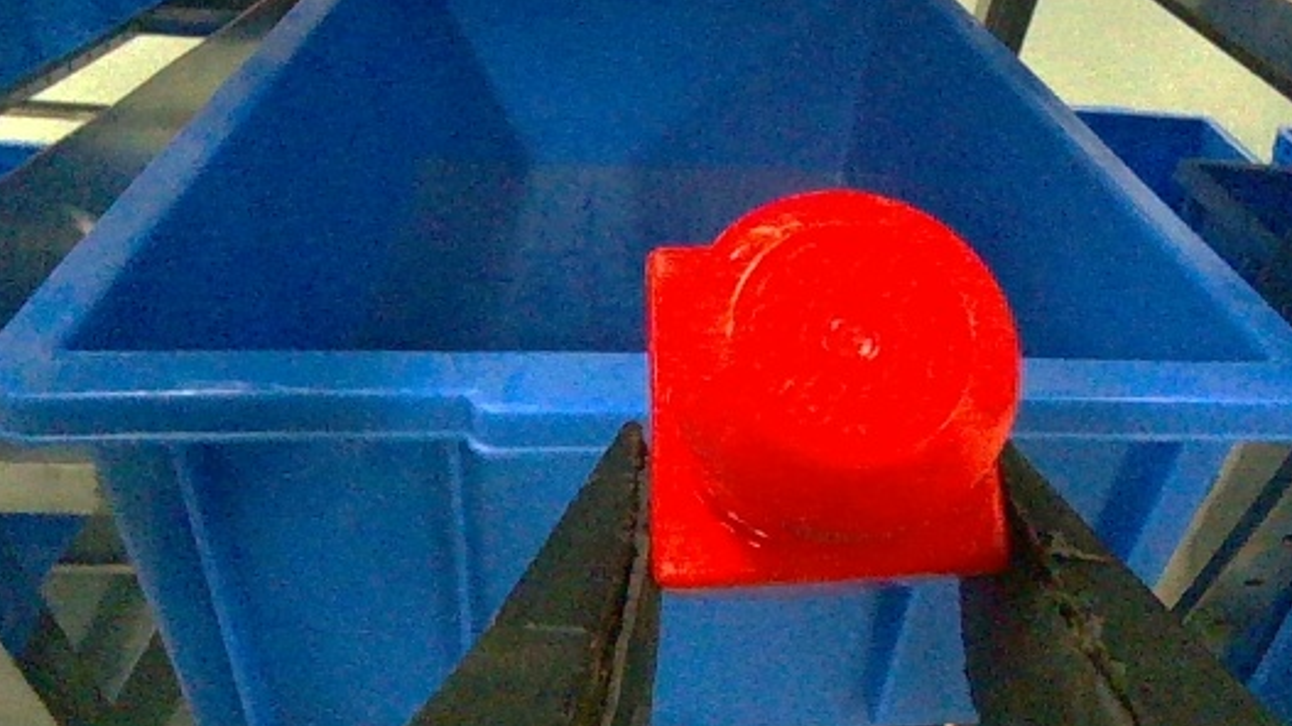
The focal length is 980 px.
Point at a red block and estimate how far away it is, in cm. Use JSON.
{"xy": [827, 391], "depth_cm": 7.2}
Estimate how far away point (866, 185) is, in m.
0.685
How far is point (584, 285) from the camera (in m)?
0.598
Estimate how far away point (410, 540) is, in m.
0.263
